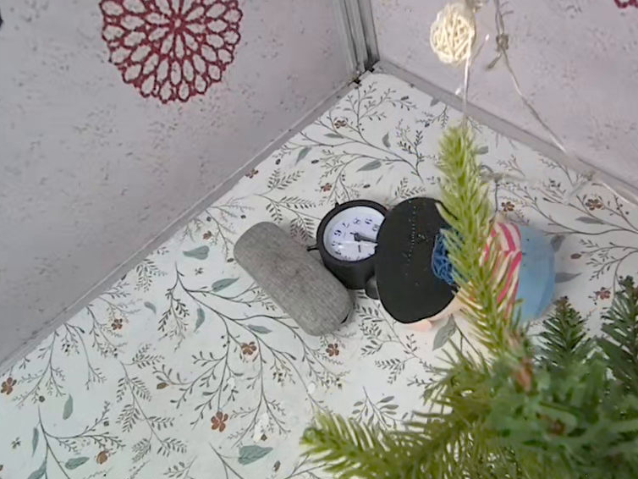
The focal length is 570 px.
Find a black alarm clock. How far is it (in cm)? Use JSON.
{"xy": [346, 236], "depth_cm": 61.7}
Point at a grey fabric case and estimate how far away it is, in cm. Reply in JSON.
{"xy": [290, 274], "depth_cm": 59.6}
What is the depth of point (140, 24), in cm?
62.2
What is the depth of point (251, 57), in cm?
74.2
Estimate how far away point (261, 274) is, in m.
0.607
